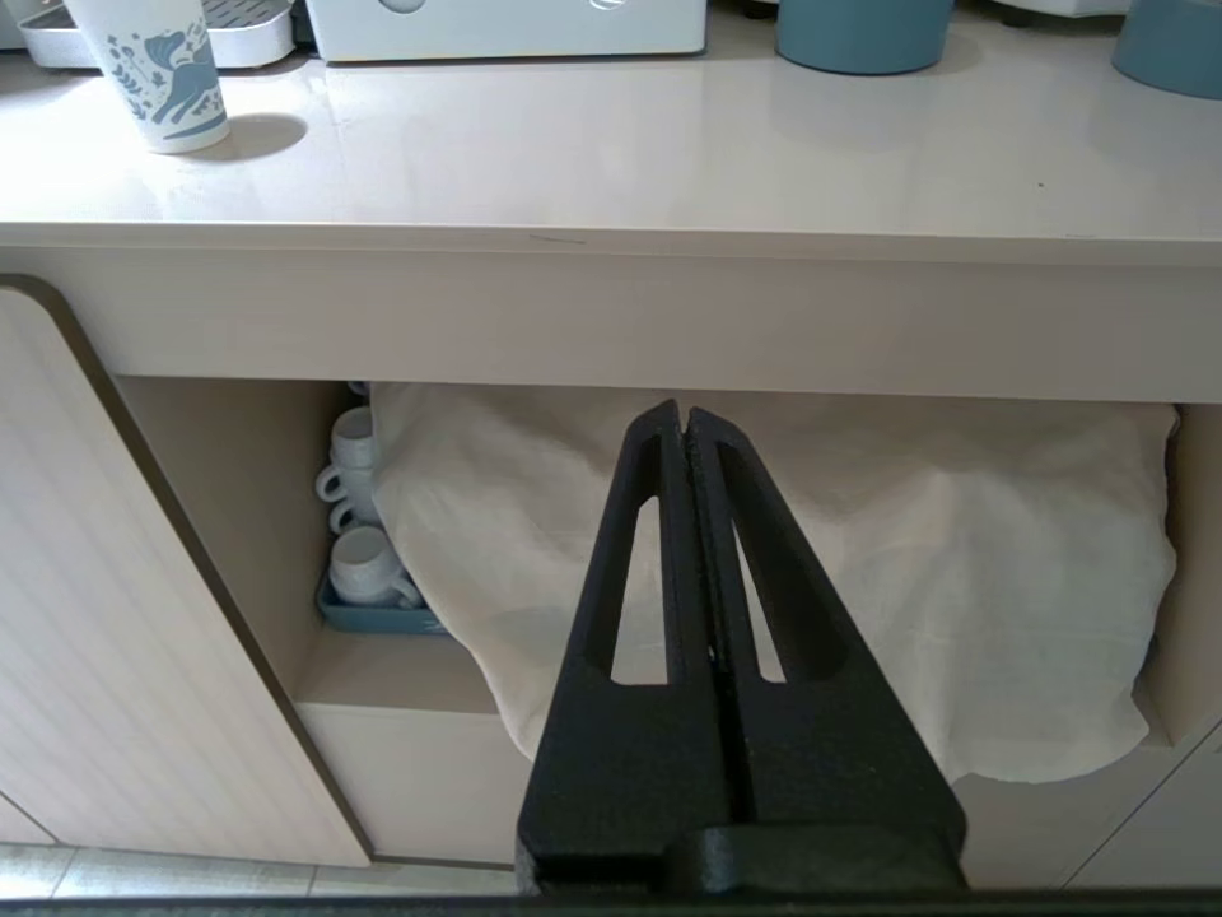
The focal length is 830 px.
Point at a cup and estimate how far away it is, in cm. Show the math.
Position in the image: (144, 36)
Opposite edges: (106, 80), (213, 56)
Apparent size = sqrt((213 - 106)**2 + (80 - 56)**2) = 110 px
Real size ~ 6.0 cm
Depth = focal length * real size / apparent size = 830 * 6.0 / 110 = 45.3 cm
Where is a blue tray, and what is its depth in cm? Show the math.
Position in the image: (353, 619)
Opposite edges: (317, 597), (424, 634)
Apparent size = sqrt((424 - 317)**2 + (634 - 597)**2) = 113 px
Real size ~ 11.5 cm
Depth = focal length * real size / apparent size = 830 * 11.5 / 113 = 84.5 cm
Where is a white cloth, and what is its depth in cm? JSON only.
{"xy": [975, 504], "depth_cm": 69.2}
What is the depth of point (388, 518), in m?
0.78
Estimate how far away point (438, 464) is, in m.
0.78
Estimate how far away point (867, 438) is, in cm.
72.2
